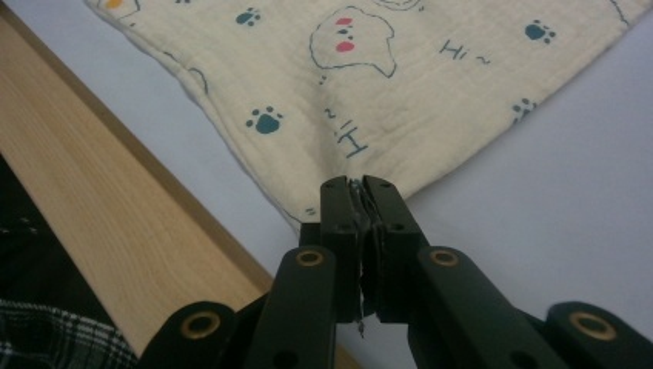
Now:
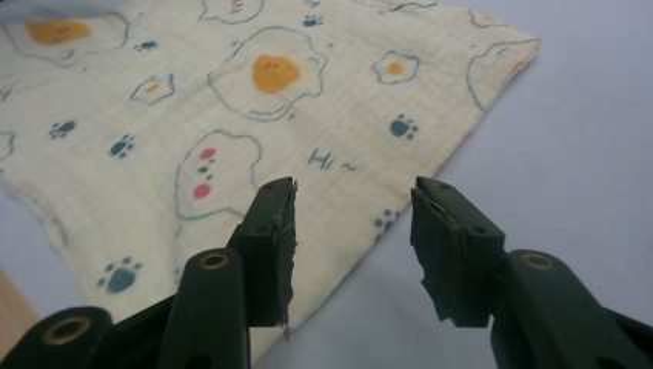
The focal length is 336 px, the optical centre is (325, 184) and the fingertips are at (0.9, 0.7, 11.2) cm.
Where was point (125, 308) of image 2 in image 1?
[274, 146]
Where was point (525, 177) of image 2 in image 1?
out of view
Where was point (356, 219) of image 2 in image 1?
[492, 102]
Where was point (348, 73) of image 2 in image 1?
out of view
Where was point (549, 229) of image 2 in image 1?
out of view
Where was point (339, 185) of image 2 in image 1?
[473, 74]
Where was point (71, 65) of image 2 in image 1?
out of view
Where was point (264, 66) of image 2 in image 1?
out of view
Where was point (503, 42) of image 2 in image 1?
out of view
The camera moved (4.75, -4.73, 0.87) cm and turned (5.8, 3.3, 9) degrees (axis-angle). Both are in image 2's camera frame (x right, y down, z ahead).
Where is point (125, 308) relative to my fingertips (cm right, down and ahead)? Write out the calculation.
Same point in image 1: (274, 146)
Lens distortion: small
With the camera's turn undone = (274, 146) rotated by (-5.8, -3.3, -9) degrees = (252, 190)
Shift in x = 252 - 125 = 127 px
Pixels from centre = 252 - 325 = -73 px
Depth = (focal length * move right - pixels from centre * move ahead) / shift = (336 * 4.75 - (-73) * 0.87) / 127 = (1596 - (-63.51)) / 127 = 1659.51 / 127 = 13.1 cm
Right of the camera = (x - centre x) * depth / focal length = (125 - 325) * 13.1 / 336 = -7.8 cm
Down from the camera = (y - centre y) * depth / focal length = (308 - 184) * 13.1 / 336 = 4.8 cm
Offset = (right, down, depth) - fingertips = (-7.8, 4.8, 13.1) - (0.9, 0.7, 11.2) = (-8.7, 4.1, 1.9) cm
Between the fingers? no
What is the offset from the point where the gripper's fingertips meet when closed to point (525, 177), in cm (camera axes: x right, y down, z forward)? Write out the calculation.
Same point in image 1: out of view, so can't triangulate
Depth by eye: about 15.9 cm
Right of the camera = (x - centre x) * depth / focal length = (525 - 325) * 15.9 / 336 = 9.5 cm
Down from the camera = (y - centre y) * depth / focal length = (177 - 184) * 15.9 / 336 = -0.3 cm
Offset = (right, down, depth) - fingertips = (9.5, -0.3, 15.9) - (0.9, 0.7, 11.2) = (8.6, -1.0, 4.7) cm
Between the fingers? no
